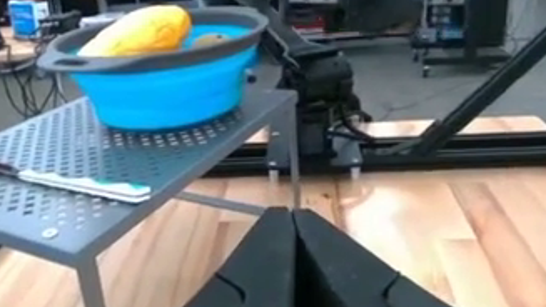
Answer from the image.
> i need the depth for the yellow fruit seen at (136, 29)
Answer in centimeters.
46.5 centimeters.
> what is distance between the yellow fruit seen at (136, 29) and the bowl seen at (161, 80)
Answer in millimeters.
74 millimeters.
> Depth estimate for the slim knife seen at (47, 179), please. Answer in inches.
15.2 inches.
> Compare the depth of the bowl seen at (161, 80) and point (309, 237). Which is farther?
The bowl seen at (161, 80).
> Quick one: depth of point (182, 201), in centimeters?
68.7 centimeters.
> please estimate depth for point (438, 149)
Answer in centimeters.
73.2 centimeters.
